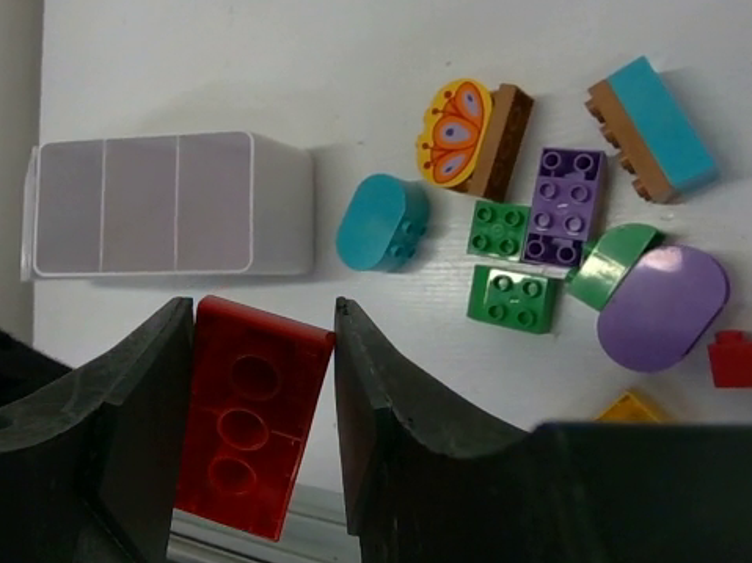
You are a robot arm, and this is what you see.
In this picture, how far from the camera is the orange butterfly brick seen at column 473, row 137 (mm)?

around 344 mm

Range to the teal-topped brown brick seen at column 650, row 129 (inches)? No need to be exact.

around 11 in

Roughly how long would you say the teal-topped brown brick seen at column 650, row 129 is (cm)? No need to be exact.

around 7 cm

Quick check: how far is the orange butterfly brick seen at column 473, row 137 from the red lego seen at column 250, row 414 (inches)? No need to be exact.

around 10 in

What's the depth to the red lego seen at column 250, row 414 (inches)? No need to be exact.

around 6 in

